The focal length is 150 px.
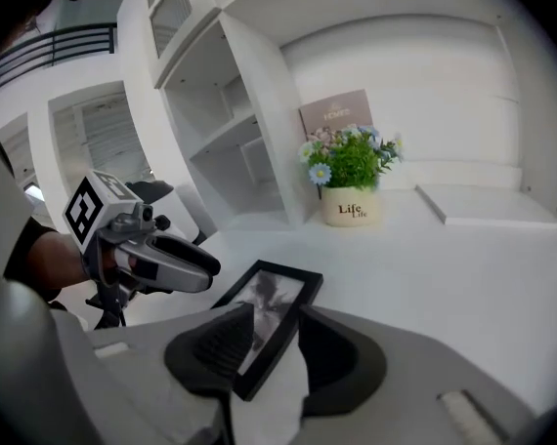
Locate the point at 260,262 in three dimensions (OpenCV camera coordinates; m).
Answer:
(-0.030, 0.066, 0.237)

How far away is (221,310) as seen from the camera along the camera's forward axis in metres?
0.08

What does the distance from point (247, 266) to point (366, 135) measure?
0.973ft

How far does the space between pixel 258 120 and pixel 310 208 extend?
0.24 meters

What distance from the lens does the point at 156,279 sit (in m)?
0.11

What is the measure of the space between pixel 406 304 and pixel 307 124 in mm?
440

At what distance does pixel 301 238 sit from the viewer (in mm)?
292

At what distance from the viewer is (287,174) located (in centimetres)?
29.0

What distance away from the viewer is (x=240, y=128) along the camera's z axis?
29.4cm

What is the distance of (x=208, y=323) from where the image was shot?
61mm

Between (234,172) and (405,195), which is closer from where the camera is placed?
(405,195)

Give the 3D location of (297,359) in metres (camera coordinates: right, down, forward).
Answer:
(0.019, 0.130, 0.106)

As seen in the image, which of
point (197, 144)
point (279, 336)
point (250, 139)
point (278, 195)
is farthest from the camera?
point (278, 195)

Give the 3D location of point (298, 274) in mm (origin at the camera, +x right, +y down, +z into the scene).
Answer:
(27, 70, 190)

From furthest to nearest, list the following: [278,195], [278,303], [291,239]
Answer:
[278,195] → [291,239] → [278,303]

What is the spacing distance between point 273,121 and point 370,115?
0.797ft

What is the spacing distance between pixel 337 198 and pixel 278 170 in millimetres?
123

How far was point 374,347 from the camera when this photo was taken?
0.04 metres

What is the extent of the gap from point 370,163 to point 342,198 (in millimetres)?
78

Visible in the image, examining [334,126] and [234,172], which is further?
[234,172]

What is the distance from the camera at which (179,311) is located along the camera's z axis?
197 millimetres

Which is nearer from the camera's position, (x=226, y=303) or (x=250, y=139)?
(x=226, y=303)

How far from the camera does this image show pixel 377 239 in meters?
0.22
